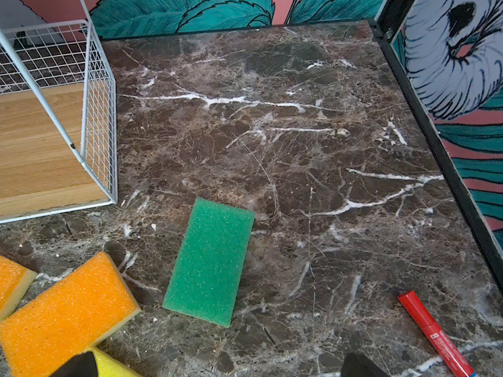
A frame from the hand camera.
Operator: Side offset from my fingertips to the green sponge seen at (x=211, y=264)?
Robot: 0.003 metres to the left.
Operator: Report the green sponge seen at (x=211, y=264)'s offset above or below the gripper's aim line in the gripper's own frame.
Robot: 0.065 metres down.
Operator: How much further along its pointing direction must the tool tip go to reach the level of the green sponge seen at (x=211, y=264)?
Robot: 0.154 metres.
